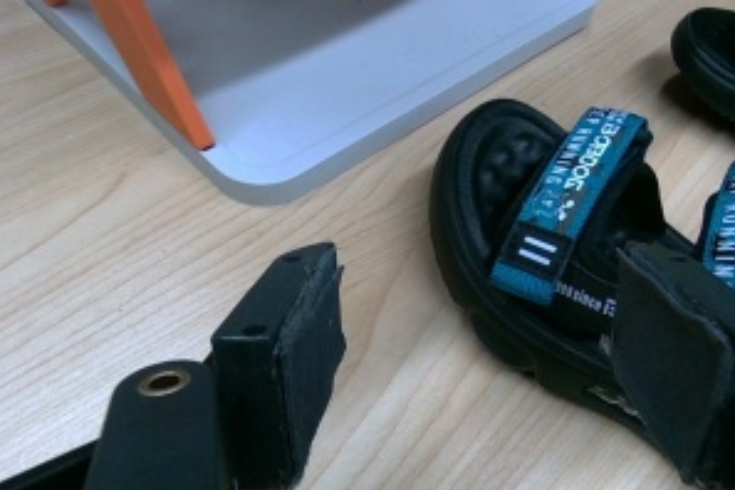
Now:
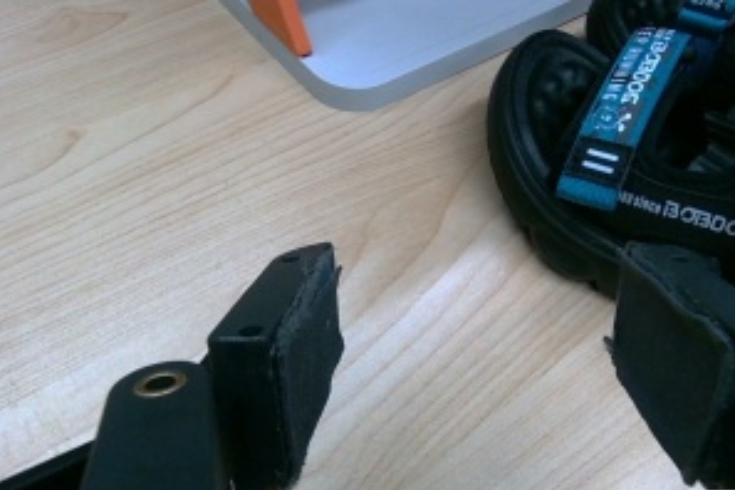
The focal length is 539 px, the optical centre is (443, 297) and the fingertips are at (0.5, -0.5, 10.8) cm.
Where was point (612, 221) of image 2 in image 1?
[550, 313]
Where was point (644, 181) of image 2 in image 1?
[584, 276]
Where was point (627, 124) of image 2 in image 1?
[568, 213]
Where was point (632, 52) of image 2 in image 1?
[581, 133]
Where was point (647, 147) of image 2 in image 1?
[588, 239]
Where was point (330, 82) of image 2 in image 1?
[236, 179]
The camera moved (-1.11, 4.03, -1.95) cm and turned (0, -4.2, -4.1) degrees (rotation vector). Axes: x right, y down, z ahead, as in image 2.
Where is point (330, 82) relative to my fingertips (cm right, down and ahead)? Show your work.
In image 1: (236, 179)
Lens distortion: small
Corrected for the turn = (236, 179) rotated by (0, 4.2, 4.1) degrees = (289, 169)
Parallax in y = 169 − 82 = 87 px
Pixels from centre = 169 − 297 = -128 px
Depth = (focal length × move down − pixels from centre × move ahead) / parallax = (539 × 4.03 − (-128) × (-1.95)) / 87 = (2172.17 − 249.6) / 87 = 1922.57 / 87 = 22.1 cm
Right of the camera = (x − centre x) × depth / focal length = (330 − 443) × 22.1 / 539 = -4.6 cm
Down from the camera = (y − centre y) × depth / focal length = (82 − 297) × 22.1 / 539 = -8.8 cm
Offset = (right, down, depth) − fingertips = (-4.6, -8.8, 22.1) − (0.5, -0.5, 10.8) = (-5.1, -8.3, 11.3) cm
Would closing now pinch that exact spot? no
